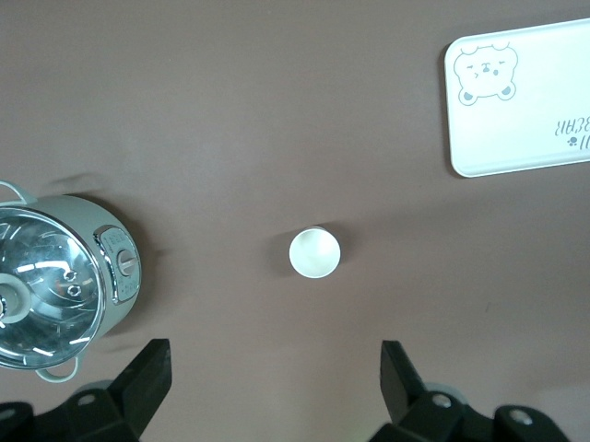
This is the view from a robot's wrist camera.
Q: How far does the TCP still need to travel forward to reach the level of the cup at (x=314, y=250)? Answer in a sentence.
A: Along the gripper's pointing direction, the cup at (x=314, y=250) lies ahead of the fingertips by 38.2 centimeters.
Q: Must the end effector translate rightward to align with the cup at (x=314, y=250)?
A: yes
